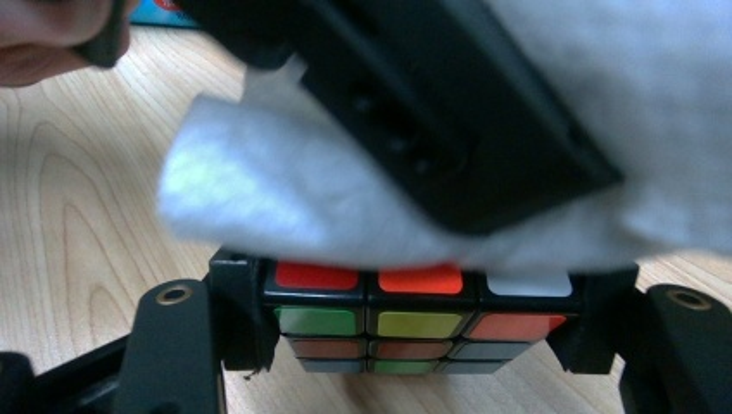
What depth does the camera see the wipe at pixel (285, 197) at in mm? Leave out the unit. 56
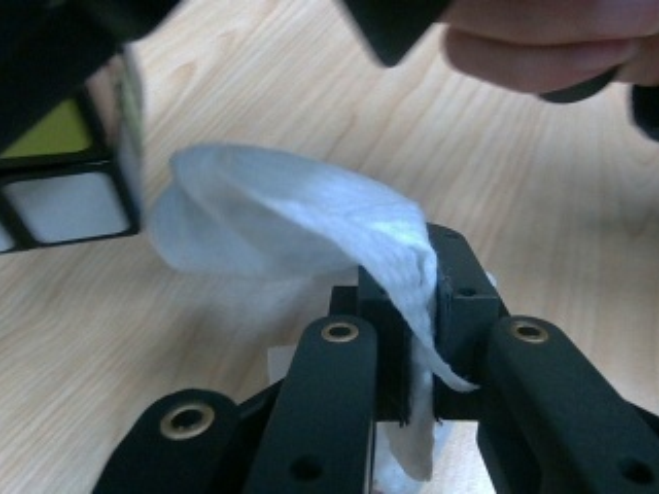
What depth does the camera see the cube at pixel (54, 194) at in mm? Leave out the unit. 76
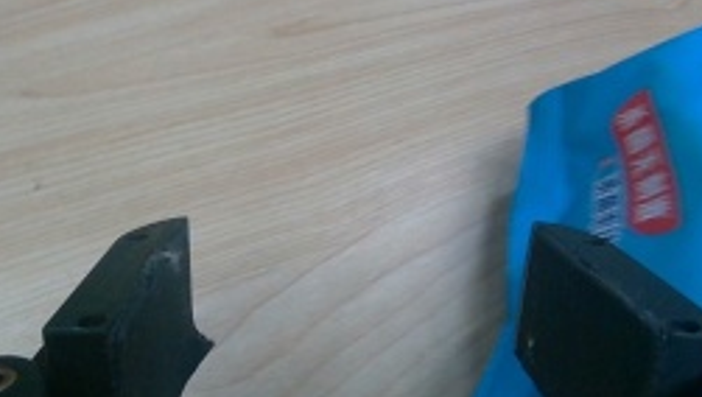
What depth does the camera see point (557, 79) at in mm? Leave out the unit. 236
